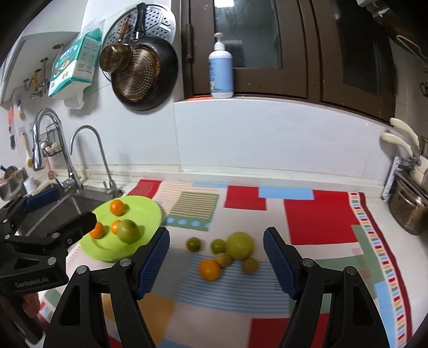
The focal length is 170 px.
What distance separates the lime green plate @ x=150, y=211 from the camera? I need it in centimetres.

Roughly 37.2 cm.

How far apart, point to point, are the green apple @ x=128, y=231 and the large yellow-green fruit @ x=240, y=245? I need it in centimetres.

I get 20.9 cm.

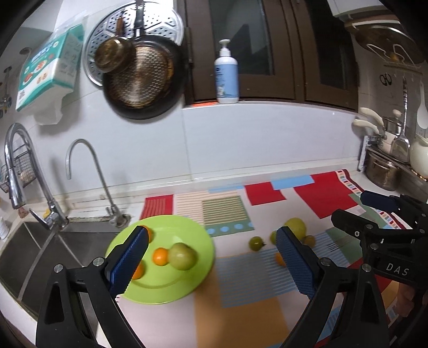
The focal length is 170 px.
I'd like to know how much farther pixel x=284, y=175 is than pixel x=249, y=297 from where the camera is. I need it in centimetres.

The gap is 28.5 cm.

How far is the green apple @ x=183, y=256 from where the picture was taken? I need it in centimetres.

Somewhere near 24.3 cm.

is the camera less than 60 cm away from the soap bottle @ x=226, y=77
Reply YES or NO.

YES.

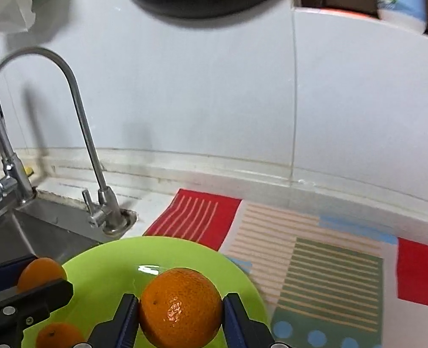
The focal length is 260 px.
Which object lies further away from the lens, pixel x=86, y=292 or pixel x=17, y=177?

Pixel x=17, y=177 is deeper.

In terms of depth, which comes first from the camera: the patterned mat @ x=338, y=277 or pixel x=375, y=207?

The patterned mat @ x=338, y=277.

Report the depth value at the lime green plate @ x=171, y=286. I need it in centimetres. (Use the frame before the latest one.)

Somewhere near 22.2 cm.

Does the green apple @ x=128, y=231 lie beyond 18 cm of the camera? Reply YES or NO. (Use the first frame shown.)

YES.

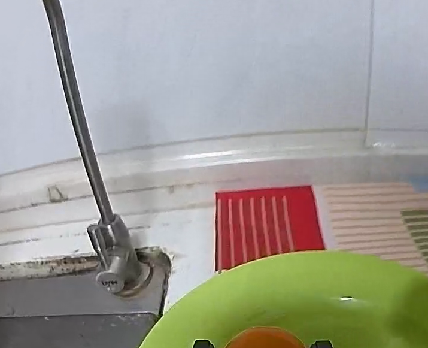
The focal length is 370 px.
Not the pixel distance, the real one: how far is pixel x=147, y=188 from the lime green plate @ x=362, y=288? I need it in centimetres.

My estimate is 21.5 cm.

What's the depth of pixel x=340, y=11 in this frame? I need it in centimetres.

Depth: 27.7 cm.

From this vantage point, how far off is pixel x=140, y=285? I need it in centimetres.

Approximately 28.4 cm.

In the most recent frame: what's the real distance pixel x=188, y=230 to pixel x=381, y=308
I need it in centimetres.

It comes to 17.8 cm.

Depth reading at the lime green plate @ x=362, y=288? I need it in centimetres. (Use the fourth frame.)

It's roughly 21.3 cm from the lens.

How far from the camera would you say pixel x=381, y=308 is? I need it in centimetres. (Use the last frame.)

About 20.1 cm.

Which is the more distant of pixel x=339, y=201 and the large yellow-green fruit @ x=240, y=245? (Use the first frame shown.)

Pixel x=339, y=201 is the farther one.

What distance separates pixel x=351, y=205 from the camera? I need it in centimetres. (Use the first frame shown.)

Pixel x=351, y=205 sits about 35.3 cm away.

